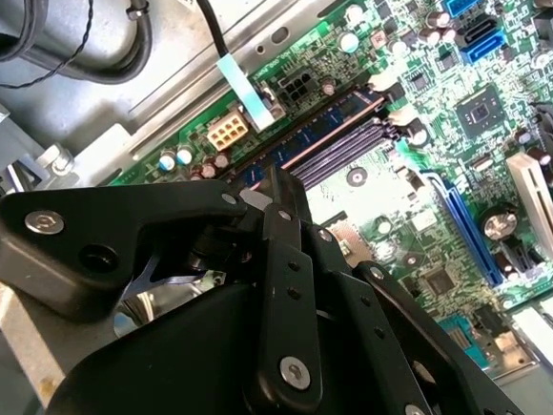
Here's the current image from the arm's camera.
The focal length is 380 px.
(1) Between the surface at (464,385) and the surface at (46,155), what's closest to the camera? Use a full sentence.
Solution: From the camera's viewpoint, the closer of the surface at (464,385) and the surface at (46,155) is the surface at (464,385).
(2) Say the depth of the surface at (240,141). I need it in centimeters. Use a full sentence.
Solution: The z-distance from the camera to the surface at (240,141) is 19.6 cm.
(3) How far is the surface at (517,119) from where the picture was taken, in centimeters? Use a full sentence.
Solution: The depth of the surface at (517,119) is 20.7 cm.
